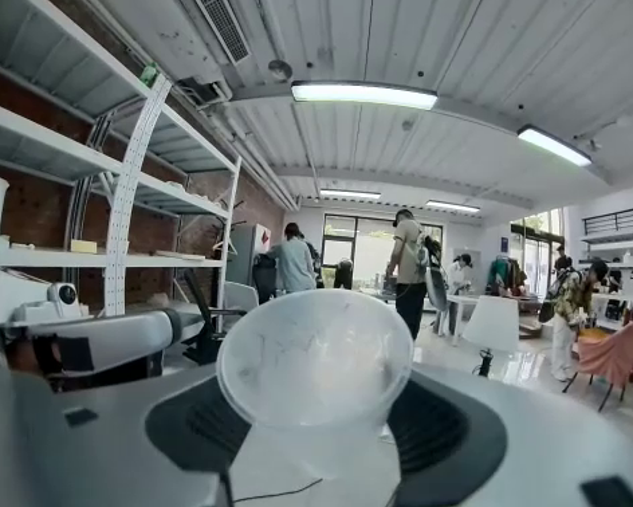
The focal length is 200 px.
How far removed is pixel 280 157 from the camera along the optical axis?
3.522 metres

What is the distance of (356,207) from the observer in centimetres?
549.6

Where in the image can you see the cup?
(314, 364)

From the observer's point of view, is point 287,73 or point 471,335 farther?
point 287,73

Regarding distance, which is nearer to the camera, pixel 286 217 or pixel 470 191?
pixel 470 191

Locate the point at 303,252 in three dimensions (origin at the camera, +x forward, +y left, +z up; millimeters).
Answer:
(2469, 156, 9)

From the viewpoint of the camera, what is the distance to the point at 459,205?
365.8cm

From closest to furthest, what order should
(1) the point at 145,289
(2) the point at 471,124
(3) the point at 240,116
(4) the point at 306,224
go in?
1. (1) the point at 145,289
2. (2) the point at 471,124
3. (3) the point at 240,116
4. (4) the point at 306,224

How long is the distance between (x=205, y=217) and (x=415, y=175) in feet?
11.904

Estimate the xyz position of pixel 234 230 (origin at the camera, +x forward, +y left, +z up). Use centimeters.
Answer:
(256.8, 109.3, 31.6)

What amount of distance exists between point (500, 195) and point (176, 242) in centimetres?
567.7

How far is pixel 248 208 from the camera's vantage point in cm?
356.4

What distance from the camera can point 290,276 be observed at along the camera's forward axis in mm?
2439

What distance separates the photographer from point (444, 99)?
1.585 m

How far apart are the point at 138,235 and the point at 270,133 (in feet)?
7.488

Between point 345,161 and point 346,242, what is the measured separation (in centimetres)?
254.8

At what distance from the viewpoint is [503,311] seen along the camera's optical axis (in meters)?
0.539

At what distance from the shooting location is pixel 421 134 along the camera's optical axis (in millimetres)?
2349
